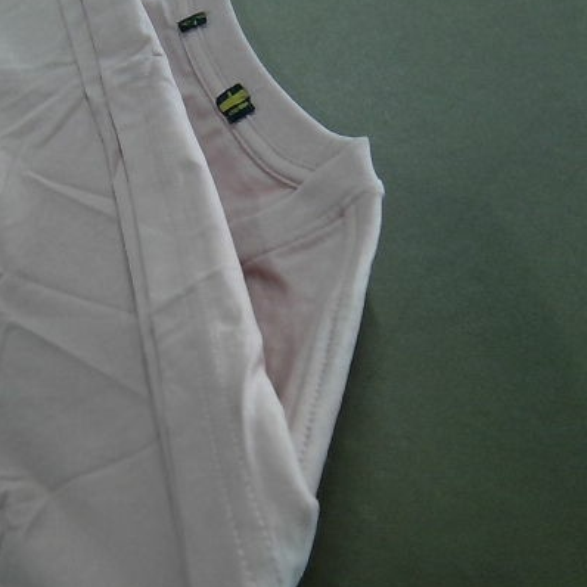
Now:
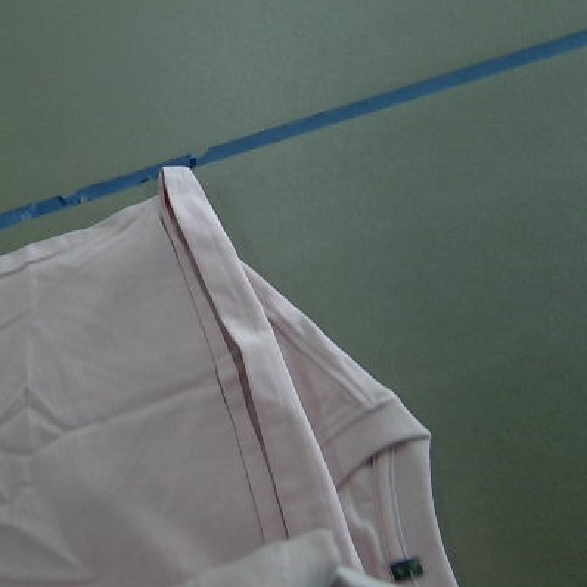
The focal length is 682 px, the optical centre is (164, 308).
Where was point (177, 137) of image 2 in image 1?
out of view
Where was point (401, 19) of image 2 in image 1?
out of view
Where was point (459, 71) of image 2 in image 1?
out of view
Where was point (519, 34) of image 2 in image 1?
out of view
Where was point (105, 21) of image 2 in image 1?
out of view
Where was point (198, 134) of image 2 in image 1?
out of view
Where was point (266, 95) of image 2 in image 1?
out of view
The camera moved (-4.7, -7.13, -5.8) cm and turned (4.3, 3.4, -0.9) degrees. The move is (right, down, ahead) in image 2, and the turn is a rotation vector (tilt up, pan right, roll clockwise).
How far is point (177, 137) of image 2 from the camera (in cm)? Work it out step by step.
Same point in image 1: out of view, so can't triangulate
Depth by eye ≈ 39.7 cm
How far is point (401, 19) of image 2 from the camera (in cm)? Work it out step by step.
Same point in image 1: out of view, so can't triangulate
Depth by eye ≈ 40.9 cm
